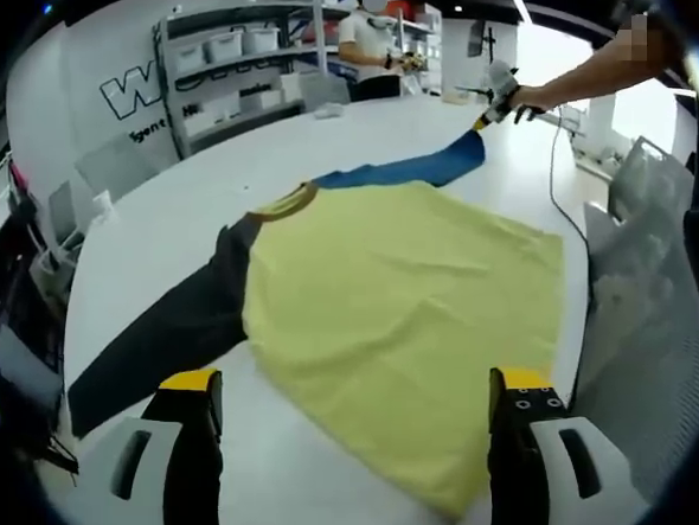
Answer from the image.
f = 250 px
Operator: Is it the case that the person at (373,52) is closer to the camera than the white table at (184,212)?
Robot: no
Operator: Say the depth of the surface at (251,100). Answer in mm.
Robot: 1931 mm from the camera.
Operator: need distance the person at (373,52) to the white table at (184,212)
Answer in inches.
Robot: The distance is about 54.7 in.
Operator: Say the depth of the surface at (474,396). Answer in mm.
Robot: It's roughly 160 mm from the lens.
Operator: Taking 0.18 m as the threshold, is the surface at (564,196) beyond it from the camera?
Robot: yes
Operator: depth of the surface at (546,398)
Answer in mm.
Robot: I'd say 63 mm.
